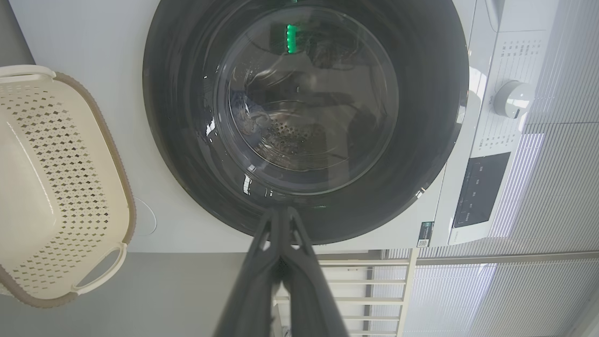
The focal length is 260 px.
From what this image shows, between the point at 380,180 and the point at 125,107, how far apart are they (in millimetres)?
435

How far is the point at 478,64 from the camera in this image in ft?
1.213

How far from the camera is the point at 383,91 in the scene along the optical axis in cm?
39.7

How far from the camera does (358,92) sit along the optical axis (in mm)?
406

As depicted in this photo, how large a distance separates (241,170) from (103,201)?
24.7cm

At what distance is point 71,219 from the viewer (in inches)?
16.93

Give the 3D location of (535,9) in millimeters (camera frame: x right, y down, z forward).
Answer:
(316, -213, 343)

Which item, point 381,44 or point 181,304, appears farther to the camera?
point 181,304

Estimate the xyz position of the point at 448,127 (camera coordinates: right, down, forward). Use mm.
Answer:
(209, -57, 373)

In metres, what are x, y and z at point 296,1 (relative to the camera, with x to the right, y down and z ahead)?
(-0.003, -0.224, 0.345)

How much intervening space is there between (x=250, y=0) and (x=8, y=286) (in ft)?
1.434

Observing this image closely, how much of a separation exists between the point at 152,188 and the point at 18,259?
214 millimetres

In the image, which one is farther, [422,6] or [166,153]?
[166,153]

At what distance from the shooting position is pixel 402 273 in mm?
1529

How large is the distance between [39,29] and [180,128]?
10.55 inches

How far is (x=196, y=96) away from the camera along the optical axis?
381mm

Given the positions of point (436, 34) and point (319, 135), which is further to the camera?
point (319, 135)

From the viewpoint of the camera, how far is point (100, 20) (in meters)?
0.355

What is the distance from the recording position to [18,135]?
0.370m

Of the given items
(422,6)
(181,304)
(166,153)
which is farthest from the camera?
(181,304)

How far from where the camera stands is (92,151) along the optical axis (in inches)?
15.88

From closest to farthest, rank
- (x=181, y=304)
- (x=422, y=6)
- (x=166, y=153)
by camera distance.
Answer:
(x=422, y=6) < (x=166, y=153) < (x=181, y=304)

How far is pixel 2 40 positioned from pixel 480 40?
696 millimetres
